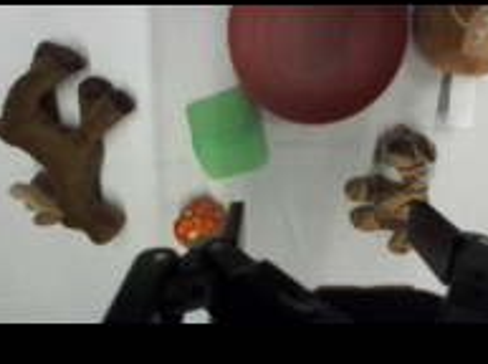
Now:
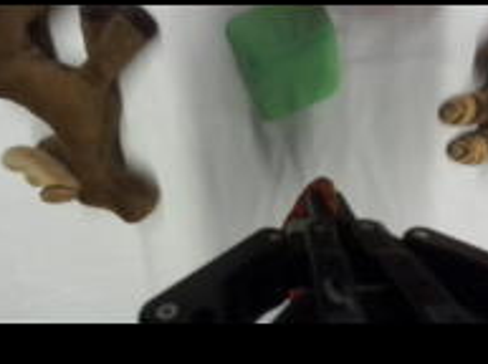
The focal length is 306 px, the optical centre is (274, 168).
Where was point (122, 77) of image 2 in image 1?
[105, 136]
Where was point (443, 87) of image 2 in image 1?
[350, 170]
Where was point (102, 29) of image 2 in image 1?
[93, 104]
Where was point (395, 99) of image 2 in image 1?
[312, 175]
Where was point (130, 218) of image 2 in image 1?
[97, 241]
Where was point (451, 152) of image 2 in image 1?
[351, 219]
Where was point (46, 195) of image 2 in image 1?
[38, 220]
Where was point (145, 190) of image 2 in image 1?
[111, 221]
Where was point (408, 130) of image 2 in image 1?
[320, 198]
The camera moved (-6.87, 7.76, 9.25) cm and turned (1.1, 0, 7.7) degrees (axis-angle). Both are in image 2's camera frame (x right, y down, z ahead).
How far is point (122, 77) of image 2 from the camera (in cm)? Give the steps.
In image 1: (105, 136)
Lens distortion: small
Without the rotation = (105, 136) rotated by (-1.1, 0, -7.7) degrees = (103, 165)
Disparity in y = 165 - 77 = 88 px
Pixels from centre = 165 - 168 = -3 px
Depth = (focal length * move down - pixels from centre * move ahead) / disparity = (306 * 7.76 - (-3) * 9.25) / 88 = (2374.56 - (-27.75)) / 88 = 2402.31 / 88 = 27.3 cm
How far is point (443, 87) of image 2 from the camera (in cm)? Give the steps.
In image 1: (350, 170)
Lens distortion: small
Without the rotation = (350, 170) rotated by (-1.1, 0, -7.7) degrees = (350, 166)
Disparity in x = 350 - 443 = -93 px
Pixels from centre = 350 - 274 = 76 px
Depth = (focal length * move right - pixels from centre * move ahead) / disparity = (306 * (-6.87) - 76 * 9.25) / (-93) = (-2102.22 - 703) / (-93) = -2805.22 / (-93) = 30.2 cm
